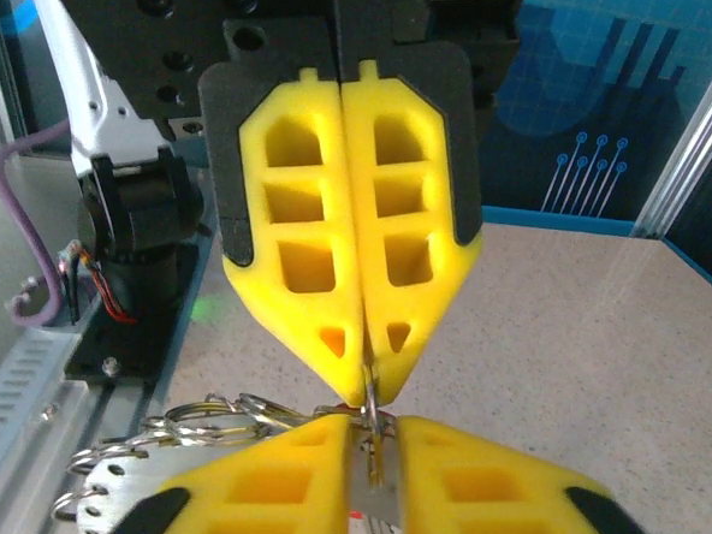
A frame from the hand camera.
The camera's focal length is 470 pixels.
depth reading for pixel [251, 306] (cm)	9.1
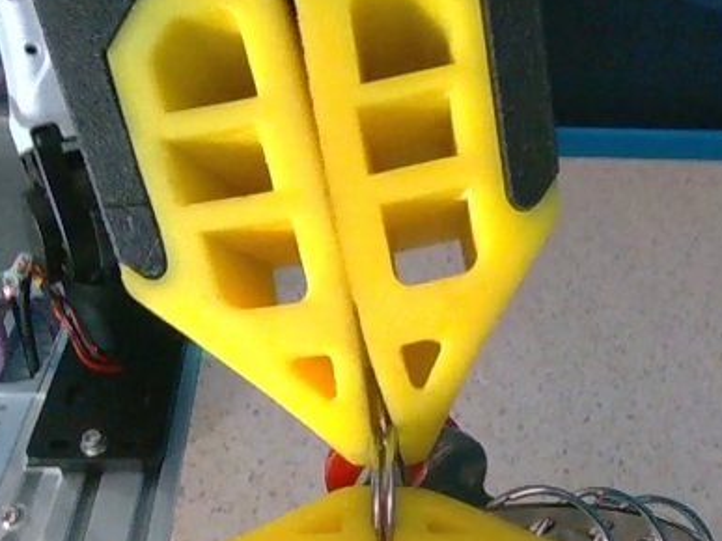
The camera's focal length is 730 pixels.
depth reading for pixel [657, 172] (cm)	66.0
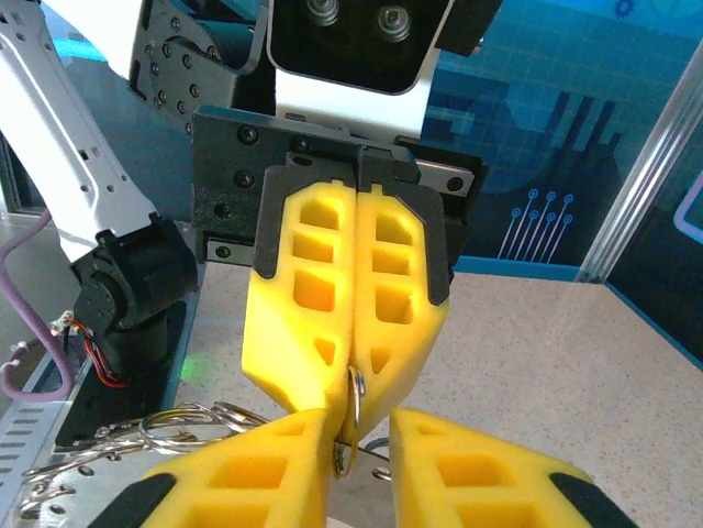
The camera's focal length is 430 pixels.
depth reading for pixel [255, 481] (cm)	7.2
